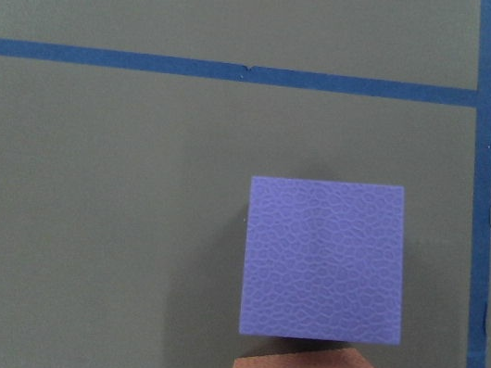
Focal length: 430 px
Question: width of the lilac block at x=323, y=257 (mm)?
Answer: About 59 millimetres.

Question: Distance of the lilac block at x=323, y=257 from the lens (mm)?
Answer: About 162 millimetres.

